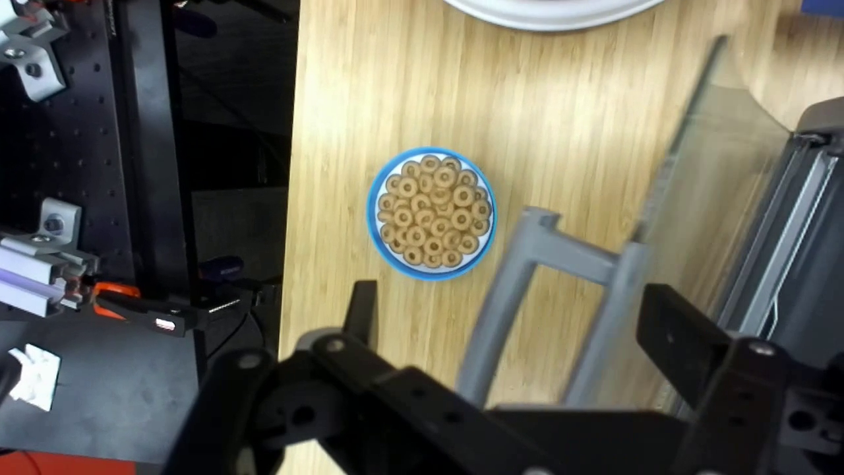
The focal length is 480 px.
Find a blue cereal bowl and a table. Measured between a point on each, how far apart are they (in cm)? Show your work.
Blue cereal bowl: at (431, 214), depth ≈ 35.8 cm
Table: at (332, 119), depth ≈ 41.0 cm
Offset in the image plane ≈ 11.7 cm
Depth offset = 41.0 − 35.8 = 5.2 cm
Total distance = √(offset in the image plane² + depth offset²) = √(11.7² + 5.2²) = 12.8 cm
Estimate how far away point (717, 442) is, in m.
0.077
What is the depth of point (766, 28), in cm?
33.2
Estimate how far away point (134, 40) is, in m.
0.398
